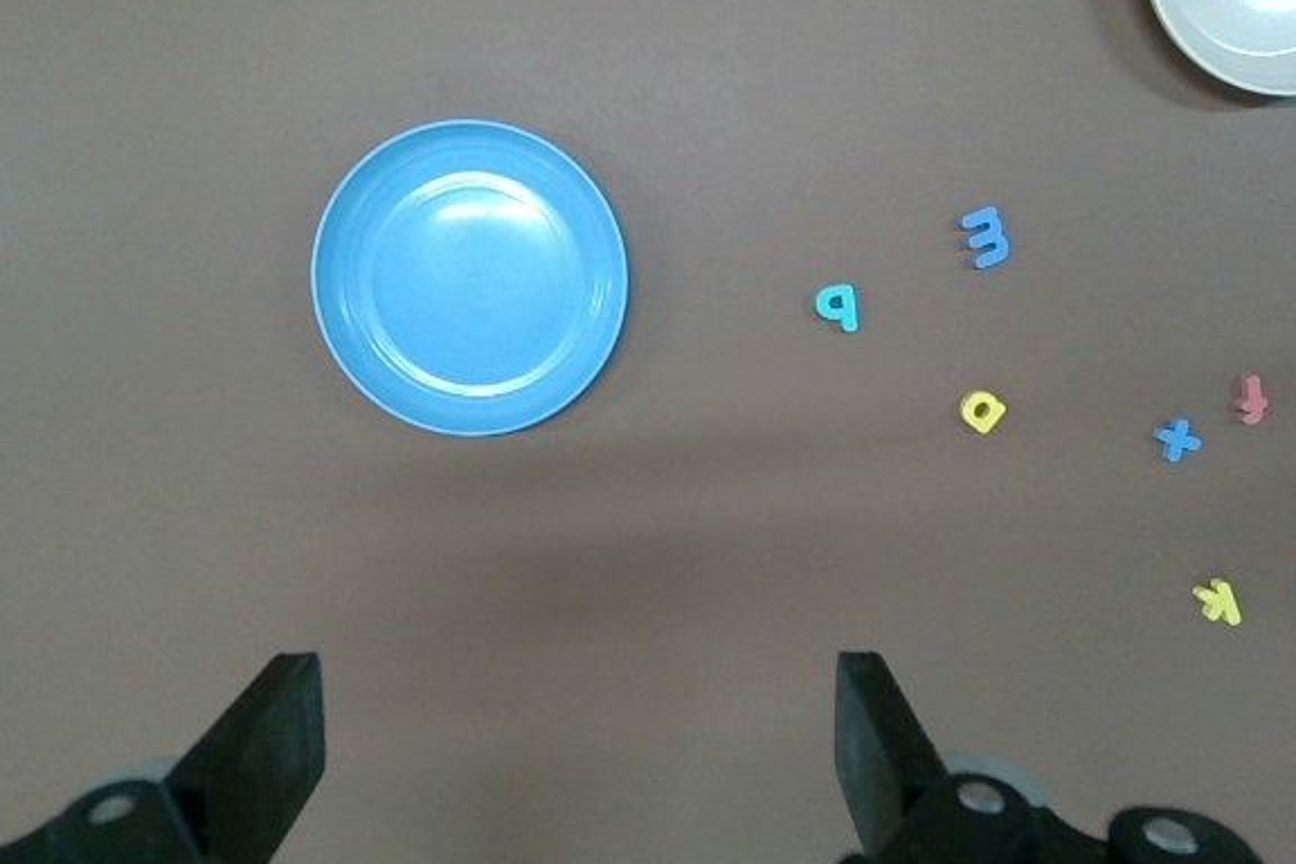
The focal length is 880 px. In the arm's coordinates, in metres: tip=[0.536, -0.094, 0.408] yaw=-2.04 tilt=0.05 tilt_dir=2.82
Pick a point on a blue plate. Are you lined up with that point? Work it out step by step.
Blue plate: at (466, 266)
Where the gripper would land: (617, 351)
Offset right in the image: about -0.094 m
Offset up in the image: about 0.058 m
Image right, in the arm's axes = (cos(yaw), sin(yaw)) = (cos(-2.04), sin(-2.04)) = (-0.452, -0.892)
Image up, in the arm's axes = (-sin(yaw), cos(yaw)) = (0.892, -0.452)
Move = offset right * image right + offset up * image up = -0.094 * (-0.452, -0.892) + 0.058 * (0.892, -0.452) = (0.094, 0.058) m
Goal = tip + move = (0.536, -0.094) + (0.094, 0.058) = (0.630, -0.036) m
Distance to move = sqrt(0.094^2 + 0.058^2) = 0.110 m
Lined up (within 0.02 m)? 0.110 >= 0.02, so no
